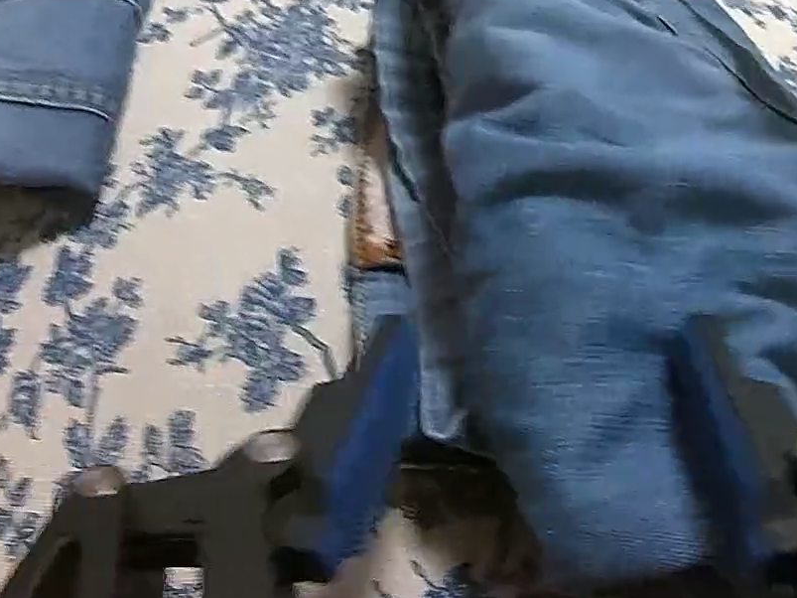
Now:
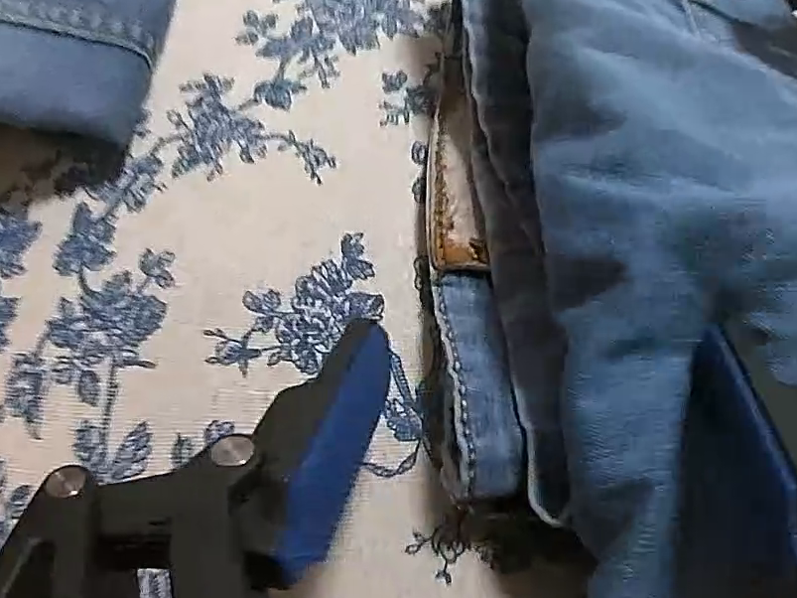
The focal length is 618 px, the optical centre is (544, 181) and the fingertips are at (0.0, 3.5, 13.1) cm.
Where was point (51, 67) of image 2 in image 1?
[29, 133]
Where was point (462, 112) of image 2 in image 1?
[379, 133]
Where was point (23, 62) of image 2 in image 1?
[5, 131]
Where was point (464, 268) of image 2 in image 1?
[380, 265]
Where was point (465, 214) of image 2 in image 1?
[382, 219]
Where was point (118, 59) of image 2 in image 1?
[85, 122]
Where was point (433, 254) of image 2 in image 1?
[355, 256]
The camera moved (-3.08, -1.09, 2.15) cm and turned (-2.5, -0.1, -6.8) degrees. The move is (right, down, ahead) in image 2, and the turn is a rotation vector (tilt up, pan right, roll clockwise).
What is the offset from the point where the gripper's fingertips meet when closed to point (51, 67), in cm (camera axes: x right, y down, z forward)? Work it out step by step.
Match in image 1: (29, 133)
Lens distortion: too large to triangulate
Depth ~ 13.4 cm
Right of the camera ~ -14.3 cm
Down from the camera ~ -3.3 cm
From the fingertips = (right, down, depth) - fingertips = (-14.3, -3.3, 13.4) - (0.0, 3.5, 13.1) = (-14.3, -6.8, 0.3) cm
Between the fingers? no
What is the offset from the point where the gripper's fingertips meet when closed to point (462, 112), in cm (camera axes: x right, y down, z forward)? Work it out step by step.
Match in image 1: (379, 133)
Lens distortion: small
Corrected for the turn = (379, 133) rotated by (2.5, 0.1, 6.8) degrees = (388, 87)
Disparity in x = 388 - 462 = -74 px
Pixels from centre = 388 - 544 = -156 px
Depth = (focal length * move right - pixels from centre * move ahead) / disparity = (618 * (-3.08) - (-156) * 2.15) / (-74) = (-1903.44 - (-335.4)) / (-74) = -1568.04 / (-74) = 21.2 cm
Right of the camera = (x - centre x) * depth / focal length = (462 - 544) * 21.2 / 618 = -2.8 cm
Down from the camera = (y - centre y) * depth / focal length = (112 - 181) * 21.2 / 618 = -2.4 cm
From the fingertips = (right, down, depth) - fingertips = (-2.8, -2.4, 21.2) - (0.0, 3.5, 13.1) = (-2.8, -5.9, 8.1) cm
Between the fingers? no
